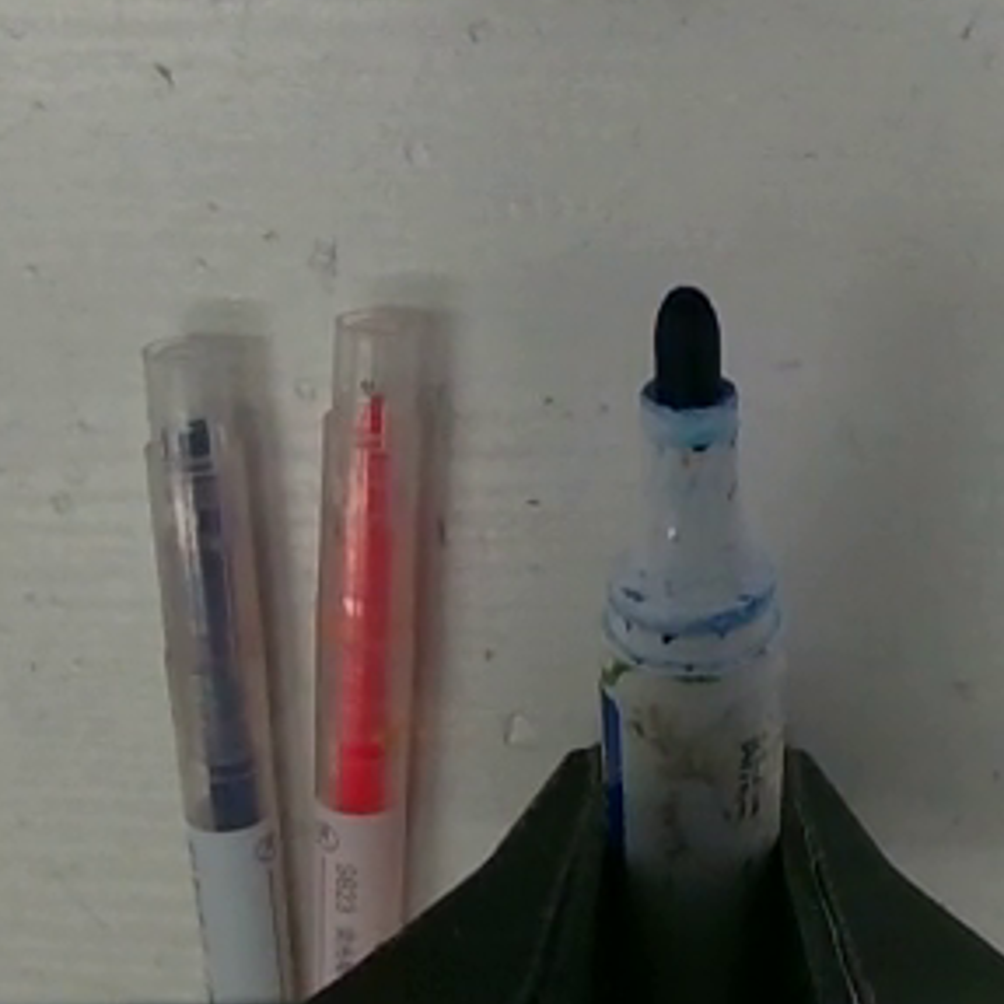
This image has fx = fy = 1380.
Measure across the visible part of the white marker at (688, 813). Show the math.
Actual size ≈ 1.4 cm
Opposite edges: (610, 813), (778, 813)
Size in the image = 778 - 610 = 168 px
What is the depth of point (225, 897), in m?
0.154
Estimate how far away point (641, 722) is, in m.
0.107
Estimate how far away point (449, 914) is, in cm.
10.1
